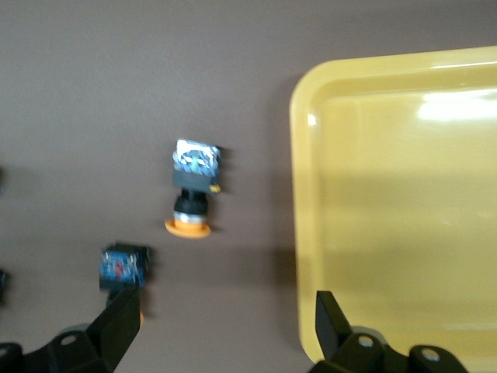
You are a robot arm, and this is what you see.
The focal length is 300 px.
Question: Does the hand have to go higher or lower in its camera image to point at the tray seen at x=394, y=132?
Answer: up

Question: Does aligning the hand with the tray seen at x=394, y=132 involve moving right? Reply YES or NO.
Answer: YES

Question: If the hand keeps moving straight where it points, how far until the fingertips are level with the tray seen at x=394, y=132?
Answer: 103 millimetres

